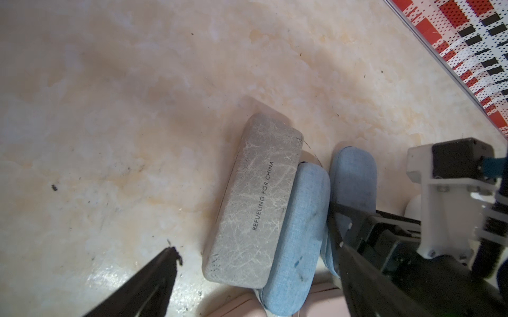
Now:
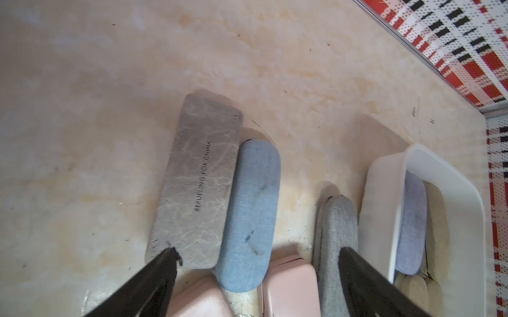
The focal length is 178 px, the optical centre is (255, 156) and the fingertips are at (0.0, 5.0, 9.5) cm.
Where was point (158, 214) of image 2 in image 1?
[220, 229]
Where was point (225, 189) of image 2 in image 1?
[281, 210]
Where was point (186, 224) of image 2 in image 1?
[243, 241]
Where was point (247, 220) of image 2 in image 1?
[298, 245]
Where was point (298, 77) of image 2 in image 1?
[350, 102]
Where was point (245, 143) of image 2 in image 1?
[301, 166]
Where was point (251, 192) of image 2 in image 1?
[304, 217]
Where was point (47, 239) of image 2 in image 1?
[114, 236]
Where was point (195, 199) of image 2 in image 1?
[254, 218]
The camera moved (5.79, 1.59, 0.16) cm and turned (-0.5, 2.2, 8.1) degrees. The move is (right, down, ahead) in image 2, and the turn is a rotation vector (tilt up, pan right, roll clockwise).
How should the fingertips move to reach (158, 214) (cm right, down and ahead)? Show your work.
In image 1: (220, 229)
Lens distortion: small
Without the rotation = (220, 229) rotated by (0.5, -2.2, -8.1) degrees = (224, 232)
Parallax in x = 224 - 158 = 66 px
Pixels from centre = 224 - 255 = -31 px
Depth = (focal length * move right - pixels from centre * move ahead) / parallax = (178 * 5.79 - (-31) * 0.16) / 66 = (1030.62 - (-4.96)) / 66 = 1035.58 / 66 = 15.7 cm
Right of the camera ~ -8.6 cm
Down from the camera ~ 4.7 cm
Offset = (right, down, depth) - fingertips = (-8.6, 4.7, 15.7) - (0.0, 5.0, 9.5) = (-8.6, -0.3, 6.2) cm
Would closing now pinch that exact spot? no
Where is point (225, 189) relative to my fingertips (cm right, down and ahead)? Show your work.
In image 1: (281, 210)
Lens distortion: small
Without the rotation = (281, 210) rotated by (0.5, -2.2, -8.1) degrees = (281, 204)
Parallax in x = 281 - 225 = 56 px
Pixels from centre = 281 - 255 = 26 px
Depth = (focal length * move right - pixels from centre * move ahead) / parallax = (178 * 5.79 - 26 * 0.16) / 56 = (1030.62 - 4.16) / 56 = 1026.46 / 56 = 18.3 cm
Right of the camera ~ -3.1 cm
Down from the camera ~ 3.1 cm
Offset = (right, down, depth) - fingertips = (-3.1, 3.1, 18.3) - (0.0, 5.0, 9.5) = (-3.1, -1.9, 8.8) cm
Would closing now pinch that exact spot? no
